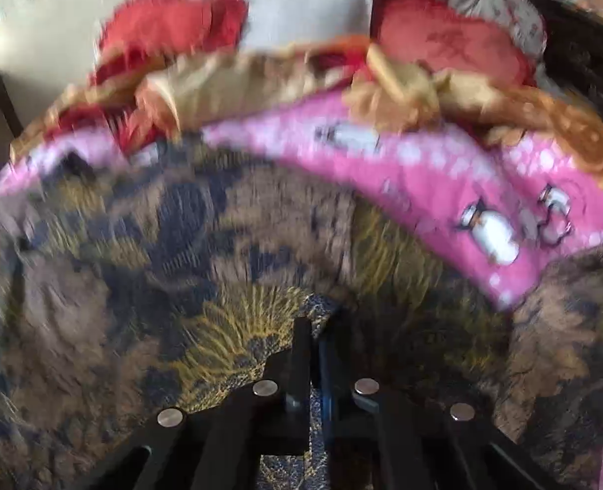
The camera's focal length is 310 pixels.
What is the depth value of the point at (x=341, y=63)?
The z-distance from the camera to the point at (x=341, y=63) is 0.298 m.
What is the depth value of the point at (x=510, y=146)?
The z-distance from the camera to the point at (x=510, y=146) is 0.315 m.
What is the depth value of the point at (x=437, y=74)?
The z-distance from the camera to the point at (x=437, y=74) is 0.311 m.
